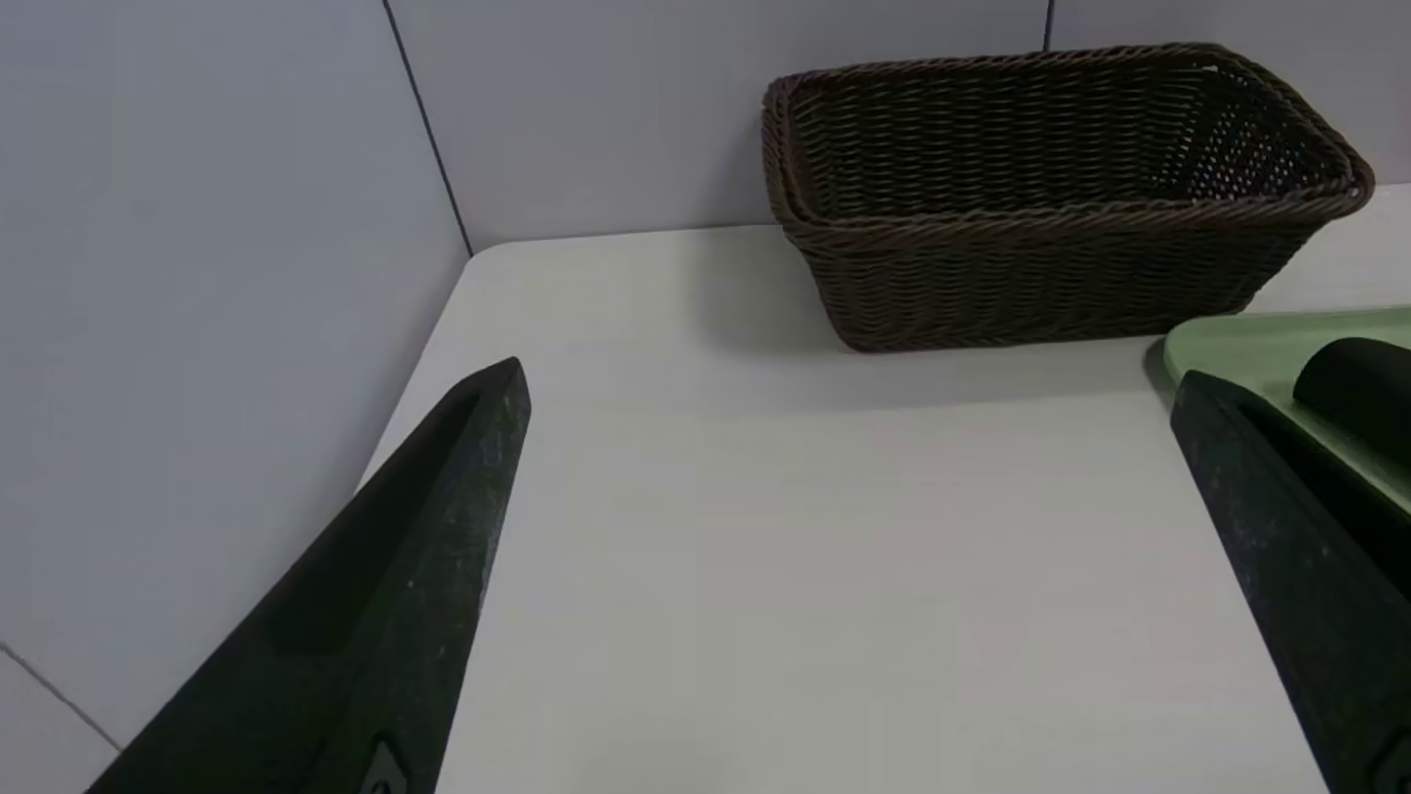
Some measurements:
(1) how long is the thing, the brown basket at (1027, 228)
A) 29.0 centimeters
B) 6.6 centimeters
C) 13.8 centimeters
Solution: A) 29.0 centimeters
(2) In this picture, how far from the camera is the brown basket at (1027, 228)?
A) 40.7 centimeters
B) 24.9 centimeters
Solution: A) 40.7 centimeters
